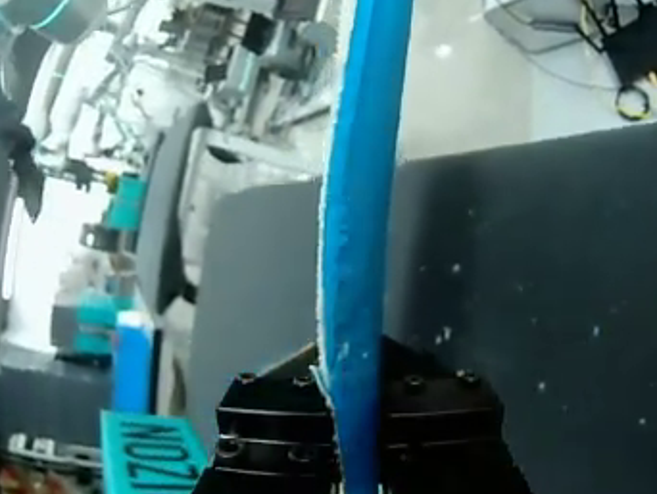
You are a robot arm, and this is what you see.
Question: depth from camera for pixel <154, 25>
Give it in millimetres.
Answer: 3133

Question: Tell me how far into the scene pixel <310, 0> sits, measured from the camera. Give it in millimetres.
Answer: 1623

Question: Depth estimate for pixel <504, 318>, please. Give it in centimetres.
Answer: 18.5

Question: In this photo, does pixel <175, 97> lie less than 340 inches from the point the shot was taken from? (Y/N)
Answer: Y

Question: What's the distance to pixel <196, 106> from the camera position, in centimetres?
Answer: 122.2

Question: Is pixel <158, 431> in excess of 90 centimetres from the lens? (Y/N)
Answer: N

